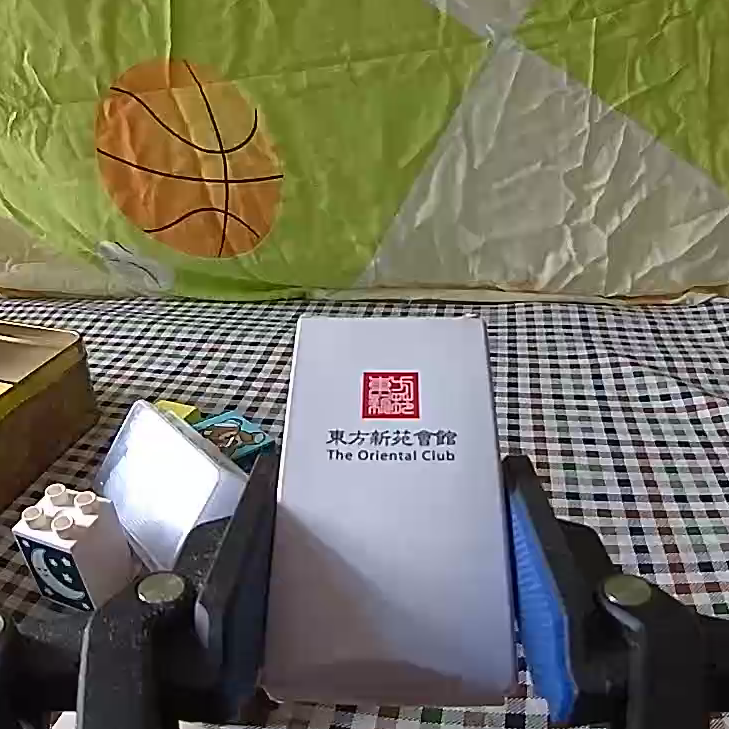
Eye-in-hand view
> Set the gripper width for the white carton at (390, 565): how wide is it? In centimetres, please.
3.9 centimetres.
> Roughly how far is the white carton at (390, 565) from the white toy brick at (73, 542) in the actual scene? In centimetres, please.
14.9 centimetres.
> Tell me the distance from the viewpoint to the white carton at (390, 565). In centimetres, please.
9.6 centimetres.
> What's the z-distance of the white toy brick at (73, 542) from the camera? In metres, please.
0.186 metres.
